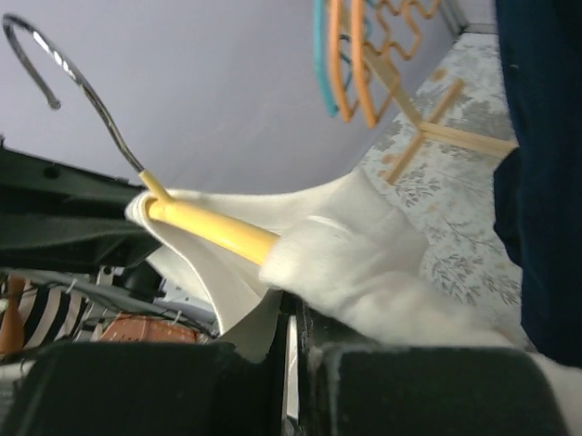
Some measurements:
[request] The surface at (45, 152) — depth?
[reply] 67.1 centimetres
[request] Out of the surface at (470, 267) and the surface at (463, 39), which is closer in?
[reply] the surface at (470, 267)
[request] For this image, determine the depth of the surface at (537, 297).
[reply] 29.4 centimetres
[request] Which has the larger distance to the camera, the surface at (150, 276) or the surface at (505, 45)?
[reply] the surface at (150, 276)
